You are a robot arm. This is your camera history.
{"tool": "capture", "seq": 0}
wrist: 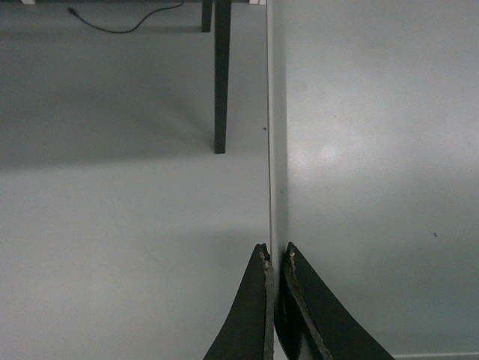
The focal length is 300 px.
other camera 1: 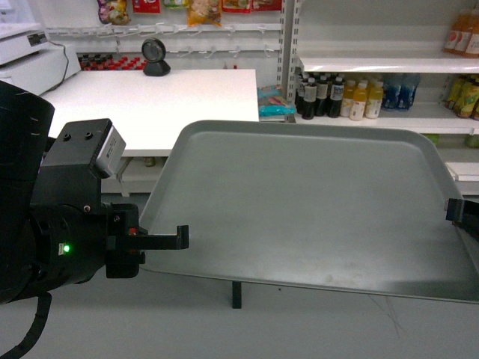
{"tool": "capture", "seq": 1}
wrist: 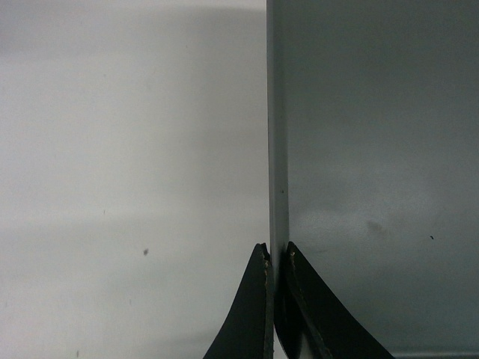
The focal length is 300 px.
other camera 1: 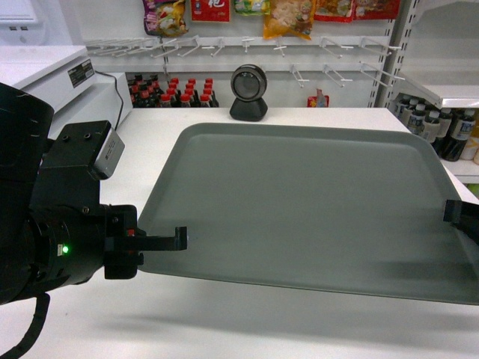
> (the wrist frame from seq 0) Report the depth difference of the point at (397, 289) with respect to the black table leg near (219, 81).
-28.4 in
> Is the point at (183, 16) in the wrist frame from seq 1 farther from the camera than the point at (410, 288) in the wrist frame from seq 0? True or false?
true
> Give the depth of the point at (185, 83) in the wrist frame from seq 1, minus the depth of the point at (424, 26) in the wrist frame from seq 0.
4.0 in
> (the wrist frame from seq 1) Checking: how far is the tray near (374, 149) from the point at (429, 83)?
1.4 in
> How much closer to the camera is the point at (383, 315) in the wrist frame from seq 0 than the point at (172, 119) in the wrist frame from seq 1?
4.5 in
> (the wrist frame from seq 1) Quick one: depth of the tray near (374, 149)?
4.6 in
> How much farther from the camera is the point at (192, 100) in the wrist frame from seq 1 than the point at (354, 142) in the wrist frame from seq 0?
4.4 in
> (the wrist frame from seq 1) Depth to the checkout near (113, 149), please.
8.5 in
